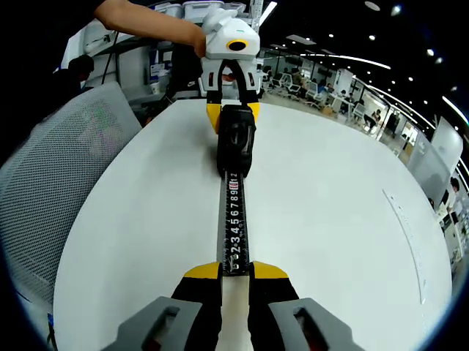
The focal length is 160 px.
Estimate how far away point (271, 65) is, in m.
3.890
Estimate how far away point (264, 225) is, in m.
0.164
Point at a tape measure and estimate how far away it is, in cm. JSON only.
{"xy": [235, 256], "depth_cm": 12.4}
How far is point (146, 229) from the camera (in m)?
0.141
